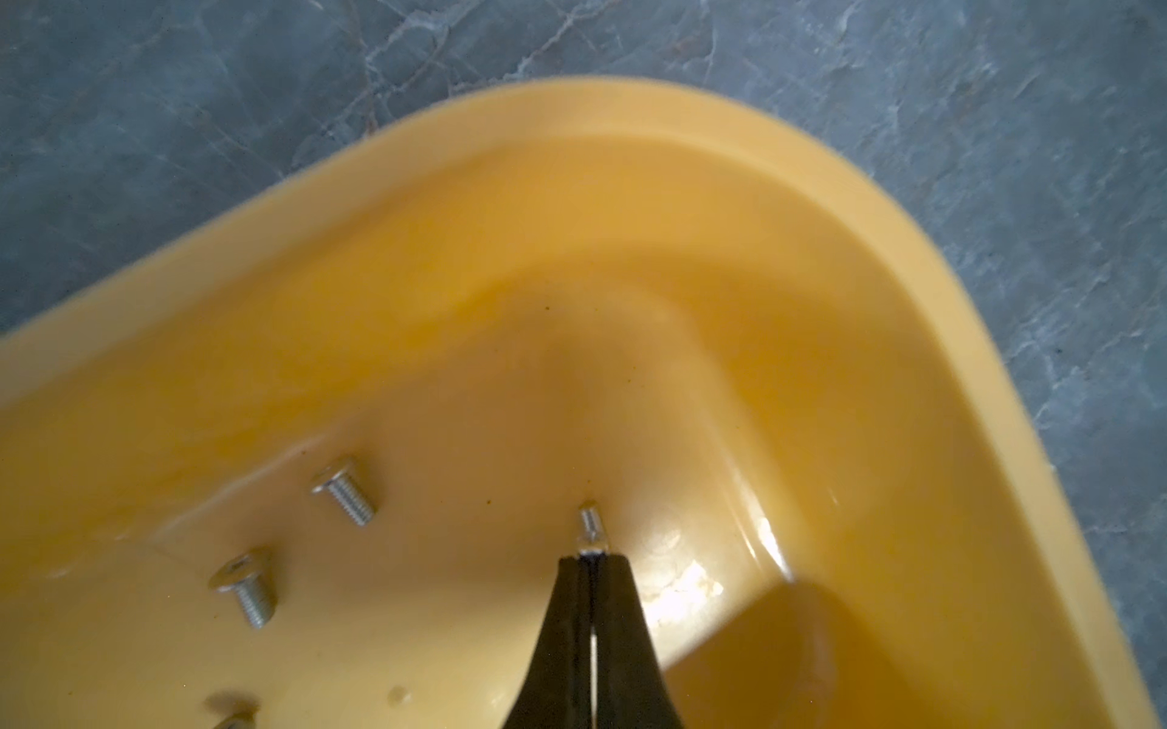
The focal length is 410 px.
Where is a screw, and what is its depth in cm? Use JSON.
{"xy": [240, 578], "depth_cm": 9.8}
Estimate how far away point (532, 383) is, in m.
0.105
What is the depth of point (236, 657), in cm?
10.2
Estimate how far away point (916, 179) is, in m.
0.115
